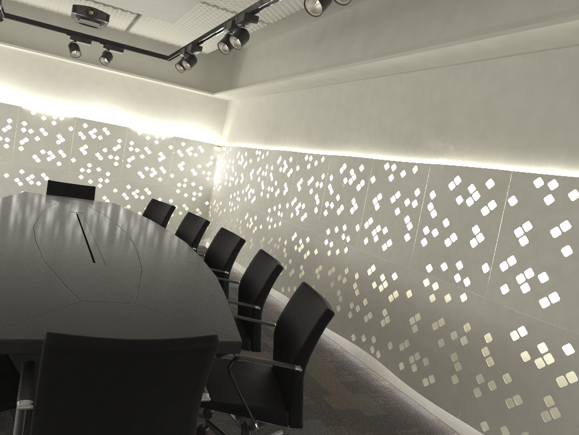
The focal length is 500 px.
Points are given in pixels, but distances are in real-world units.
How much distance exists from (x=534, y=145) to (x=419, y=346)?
1276mm

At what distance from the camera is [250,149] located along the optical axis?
5.68 m

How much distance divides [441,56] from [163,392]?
2455 mm

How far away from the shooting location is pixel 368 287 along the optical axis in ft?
11.2

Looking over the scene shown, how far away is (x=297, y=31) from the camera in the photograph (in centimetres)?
512

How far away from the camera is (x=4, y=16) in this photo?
4.21 meters

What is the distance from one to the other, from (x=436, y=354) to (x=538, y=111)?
1387 mm

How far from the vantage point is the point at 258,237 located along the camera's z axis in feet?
17.1

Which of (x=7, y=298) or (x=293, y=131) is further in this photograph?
(x=293, y=131)

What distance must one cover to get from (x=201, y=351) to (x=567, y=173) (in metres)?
1.90

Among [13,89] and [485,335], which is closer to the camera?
[485,335]

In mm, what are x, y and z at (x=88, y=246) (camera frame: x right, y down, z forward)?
(-1053, 150, 2627)

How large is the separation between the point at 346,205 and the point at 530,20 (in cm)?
172

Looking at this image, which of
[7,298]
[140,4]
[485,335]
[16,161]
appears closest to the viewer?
[7,298]

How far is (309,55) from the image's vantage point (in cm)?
480

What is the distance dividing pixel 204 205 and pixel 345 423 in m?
4.61

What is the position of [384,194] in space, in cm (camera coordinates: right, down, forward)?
(65, -16, 340)

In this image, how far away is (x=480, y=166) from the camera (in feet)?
9.08

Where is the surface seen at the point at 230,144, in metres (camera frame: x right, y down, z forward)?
(-0.77, -0.96, 6.55)

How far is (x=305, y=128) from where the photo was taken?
4.71 meters

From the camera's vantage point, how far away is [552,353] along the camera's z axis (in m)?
2.18

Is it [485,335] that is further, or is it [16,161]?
[16,161]

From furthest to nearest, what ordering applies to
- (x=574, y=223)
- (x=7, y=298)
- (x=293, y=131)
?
(x=293, y=131) > (x=574, y=223) > (x=7, y=298)
